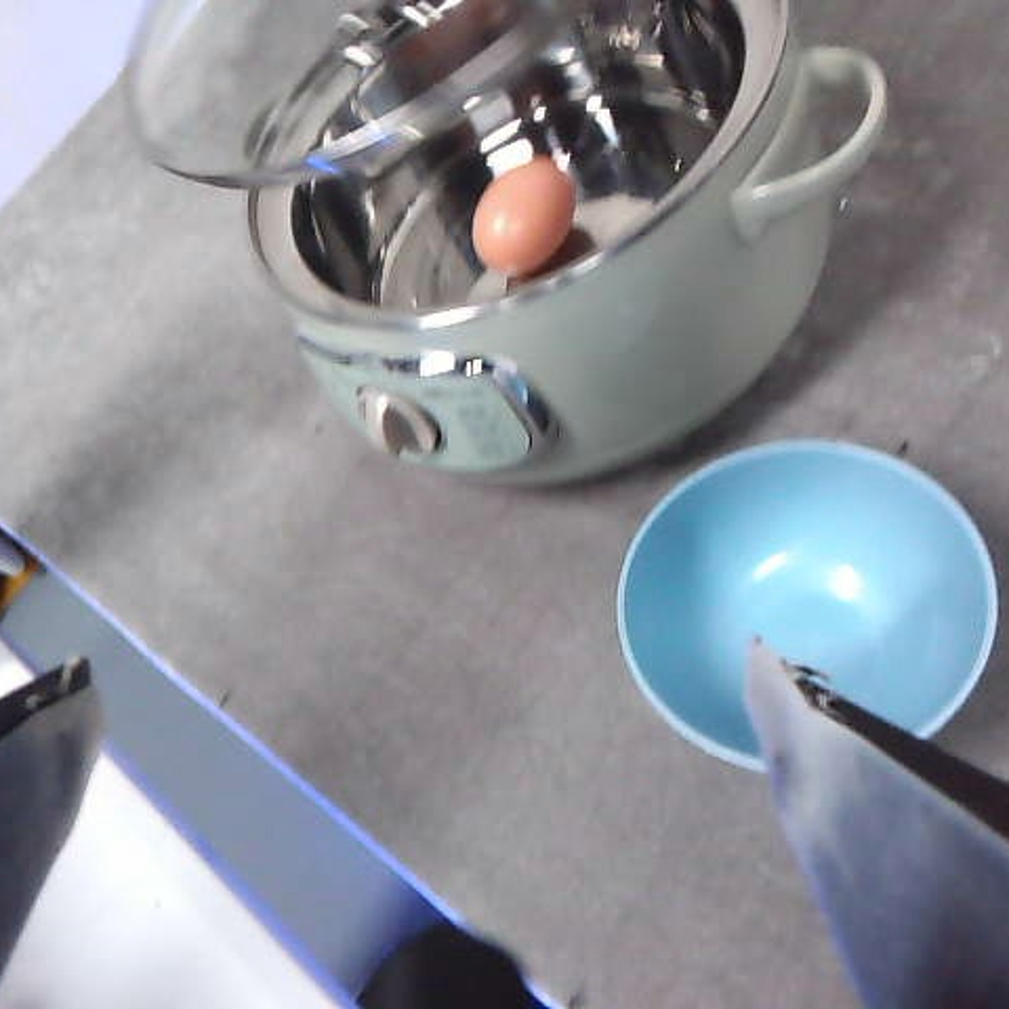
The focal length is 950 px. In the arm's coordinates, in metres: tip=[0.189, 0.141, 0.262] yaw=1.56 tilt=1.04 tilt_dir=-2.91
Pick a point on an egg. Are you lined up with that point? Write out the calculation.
Egg: pixel (526, 209)
Where the gripper would land, going straight down: (702, 985)
Error right in the picture ≈ -0.016 m
Error up in the picture ≈ 0.302 m
Picture right, in the arm's axes = (cos(yaw), sin(yaw)) = (cos(1.56), sin(1.56)) = (0.011, 1.000)
Picture up, in the arm's axes = (-sin(yaw), cos(yaw)) = (-1.000, 0.011)
Move = error right × picture right + error up × picture up = -0.016 × (0.011, 1.000) + 0.302 × (-1.000, 0.011) = (-0.302, -0.013) m
Target = tip + move = (0.189, 0.141) + (-0.302, -0.013) = (-0.113, 0.128) m
Length of the move = √((-0.302)² + (-0.013)²) = 0.302 m
Lined up (within 0.02 m)? 0.302 ≥ 0.02, so no
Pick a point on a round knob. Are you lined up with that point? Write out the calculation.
Round knob: pixel (400, 425)
Where the gripper would land, going straight down: (702, 985)
Error right in the picture ≈ -0.077 m
Error up in the picture ≈ 0.197 m
Picture right, in the arm's axes = (cos(yaw), sin(yaw)) = (cos(1.56), sin(1.56)) = (0.011, 1.000)
Picture up, in the arm's axes = (-sin(yaw), cos(yaw)) = (-1.000, 0.011)
Move = error right × picture right + error up × picture up = -0.077 × (0.011, 1.000) + 0.197 × (-1.000, 0.011) = (-0.198, -0.075) m
Target = tip + move = (0.189, 0.141) + (-0.198, -0.075) = (-0.009, 0.066) m
Length of the move = √((-0.198)² + (-0.075)²) = 0.212 m
Lined up (within 0.02 m)? 0.212 ≥ 0.02, so no
